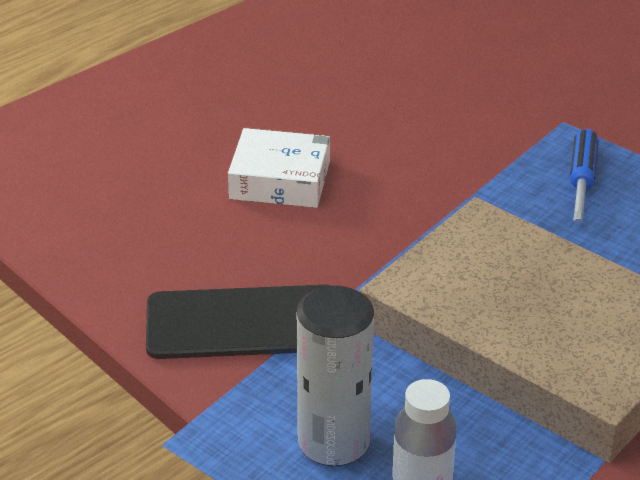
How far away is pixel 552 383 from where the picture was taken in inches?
45.37

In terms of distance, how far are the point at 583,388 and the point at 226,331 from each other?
0.285 m

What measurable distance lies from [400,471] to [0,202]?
1.601 feet

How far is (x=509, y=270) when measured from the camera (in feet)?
4.111

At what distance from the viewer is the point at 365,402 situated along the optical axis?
1111 mm

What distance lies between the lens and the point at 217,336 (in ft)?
4.058

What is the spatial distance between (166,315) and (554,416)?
0.320 metres

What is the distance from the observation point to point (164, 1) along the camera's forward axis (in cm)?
333.5

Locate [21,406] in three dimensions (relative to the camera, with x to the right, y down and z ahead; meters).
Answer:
(-0.454, 0.253, 2.388)

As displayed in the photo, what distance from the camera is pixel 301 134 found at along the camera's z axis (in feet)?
4.650

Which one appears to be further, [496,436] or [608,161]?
[608,161]

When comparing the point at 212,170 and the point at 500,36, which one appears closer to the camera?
the point at 212,170

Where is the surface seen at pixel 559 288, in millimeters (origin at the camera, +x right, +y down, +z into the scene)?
(189, 38, 1236)

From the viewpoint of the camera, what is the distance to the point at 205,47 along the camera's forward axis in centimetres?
158.8

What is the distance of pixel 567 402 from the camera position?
44.87 inches

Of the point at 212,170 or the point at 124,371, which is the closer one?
the point at 124,371

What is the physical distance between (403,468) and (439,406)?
61 mm

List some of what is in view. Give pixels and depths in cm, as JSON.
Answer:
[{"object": "box", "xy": [521, 322], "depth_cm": 120.5}, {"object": "bottle", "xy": [425, 434], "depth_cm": 106.3}]
